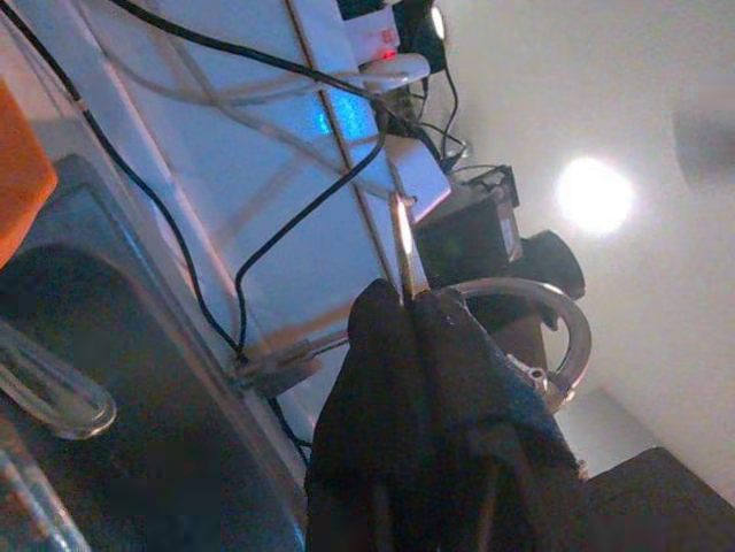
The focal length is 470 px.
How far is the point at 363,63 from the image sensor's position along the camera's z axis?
40.5 centimetres

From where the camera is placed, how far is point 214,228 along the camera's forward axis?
43.7 centimetres

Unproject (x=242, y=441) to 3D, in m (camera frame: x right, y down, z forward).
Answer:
(-0.126, 0.161, 0.457)

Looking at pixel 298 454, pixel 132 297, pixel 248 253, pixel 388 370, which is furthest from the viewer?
pixel 298 454

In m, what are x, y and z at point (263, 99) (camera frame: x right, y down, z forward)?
(-0.090, -0.148, 0.387)

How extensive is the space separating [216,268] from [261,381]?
11.9 cm

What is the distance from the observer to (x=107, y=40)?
0.35 m

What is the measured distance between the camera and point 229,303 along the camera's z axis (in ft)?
1.54

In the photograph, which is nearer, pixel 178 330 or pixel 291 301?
pixel 178 330

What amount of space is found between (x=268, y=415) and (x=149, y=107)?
321mm

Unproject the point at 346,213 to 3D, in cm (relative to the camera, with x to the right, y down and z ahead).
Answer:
(-2.4, -6.0, 44.3)

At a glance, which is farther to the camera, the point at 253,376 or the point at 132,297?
the point at 253,376

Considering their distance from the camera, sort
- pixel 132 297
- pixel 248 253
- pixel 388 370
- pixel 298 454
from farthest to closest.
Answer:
pixel 298 454 > pixel 248 253 > pixel 132 297 > pixel 388 370

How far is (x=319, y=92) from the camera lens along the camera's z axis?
1.283 ft

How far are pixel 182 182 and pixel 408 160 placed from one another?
20.5 centimetres

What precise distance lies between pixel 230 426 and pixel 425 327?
16.50 inches

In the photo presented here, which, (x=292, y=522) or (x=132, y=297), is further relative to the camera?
(x=292, y=522)

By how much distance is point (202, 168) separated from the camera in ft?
1.34

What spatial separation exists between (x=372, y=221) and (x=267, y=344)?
0.18 m

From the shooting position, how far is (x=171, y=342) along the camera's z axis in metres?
0.40

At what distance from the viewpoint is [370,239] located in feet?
1.51

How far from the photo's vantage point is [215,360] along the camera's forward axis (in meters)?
0.43

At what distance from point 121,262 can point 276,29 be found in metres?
0.21
